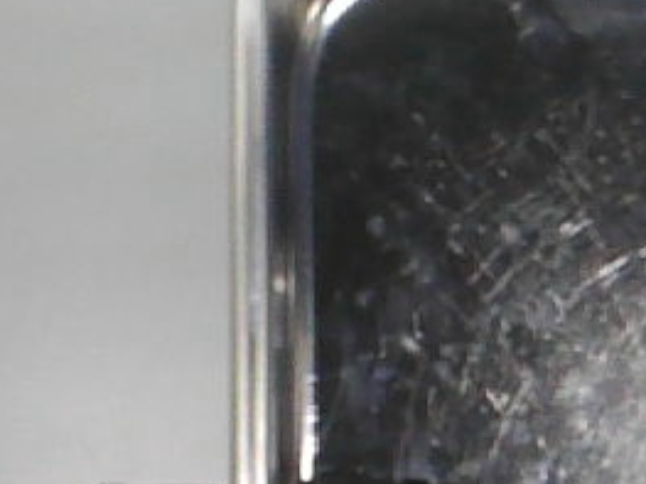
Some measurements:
Q: Does the gap between the lens and point (168,291) exceed 3m? Answer in JSON.
A: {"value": false}
Q: How far into the scene is point (254,251), counting from the camera? (Unit: metres) Answer in JSON.
A: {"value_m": 0.17}
Q: Which is further into the scene, point (460,146) or point (99,409)? Answer in JSON.
A: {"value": "point (99,409)"}
Q: Point (18,40) is further than point (634,101) by how much? (Unit: metres) Answer in JSON.
A: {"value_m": 1.38}
Q: Checking: how far is point (136,269) from my camera right now? (Unit: metres) Answer in JSON.
A: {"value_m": 1.43}
